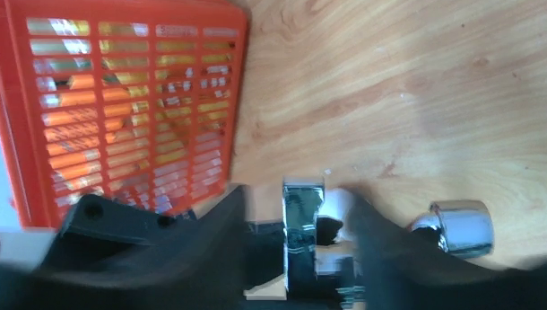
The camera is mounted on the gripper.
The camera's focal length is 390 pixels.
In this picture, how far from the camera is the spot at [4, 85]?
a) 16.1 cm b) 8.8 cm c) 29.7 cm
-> c
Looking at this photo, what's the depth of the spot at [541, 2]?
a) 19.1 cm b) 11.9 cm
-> a
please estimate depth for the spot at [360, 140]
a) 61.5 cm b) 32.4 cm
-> b
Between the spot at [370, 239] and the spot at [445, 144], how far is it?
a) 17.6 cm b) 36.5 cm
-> a
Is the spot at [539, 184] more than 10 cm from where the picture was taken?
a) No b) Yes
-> b
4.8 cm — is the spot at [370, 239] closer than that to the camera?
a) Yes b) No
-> b
